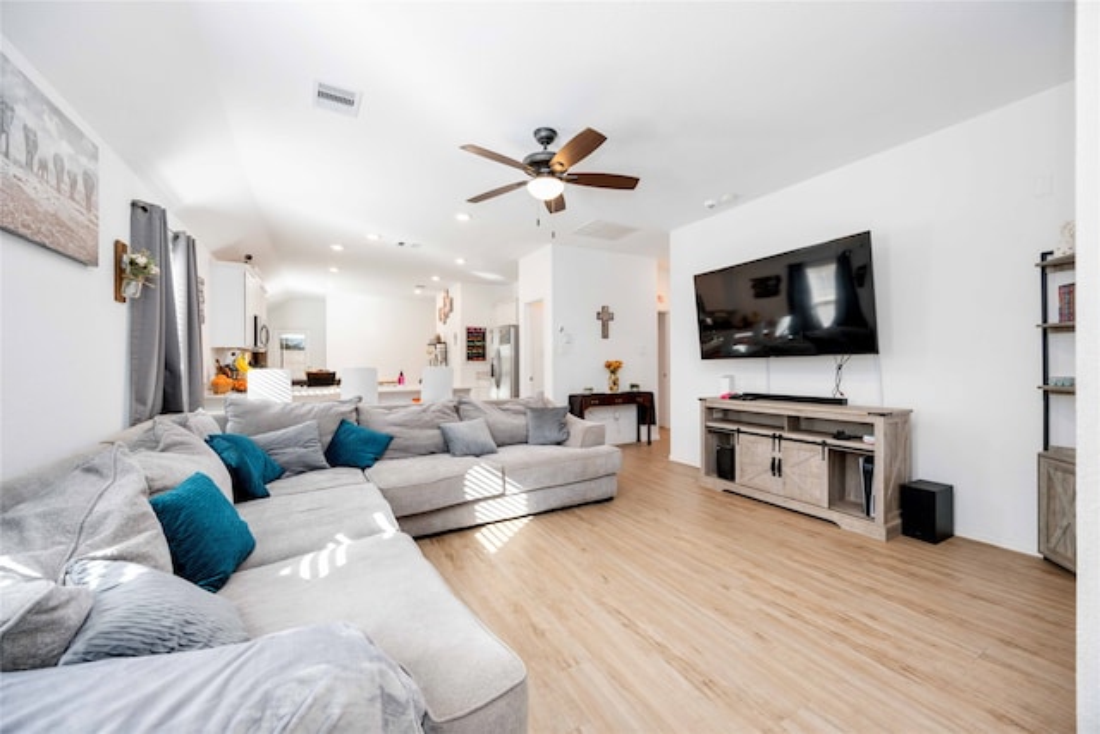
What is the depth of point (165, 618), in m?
0.872
